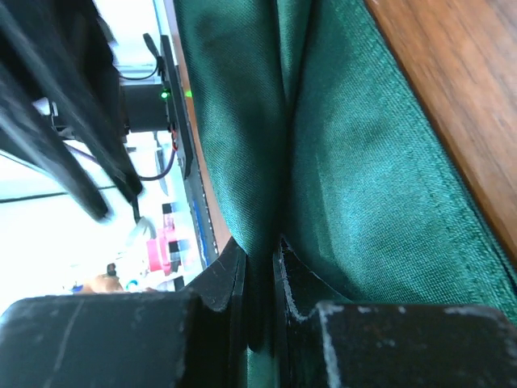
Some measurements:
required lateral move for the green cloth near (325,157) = right
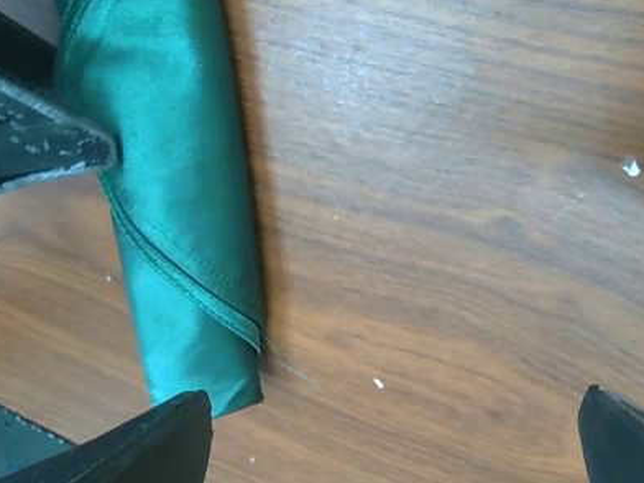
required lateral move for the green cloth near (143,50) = left
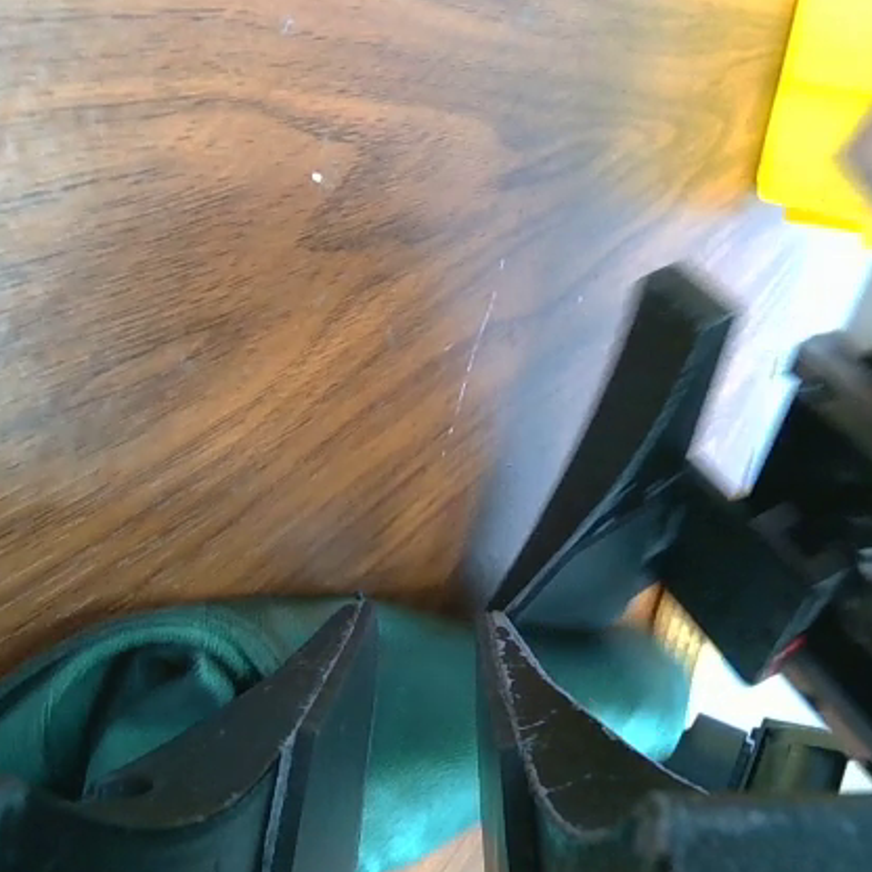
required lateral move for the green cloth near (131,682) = left
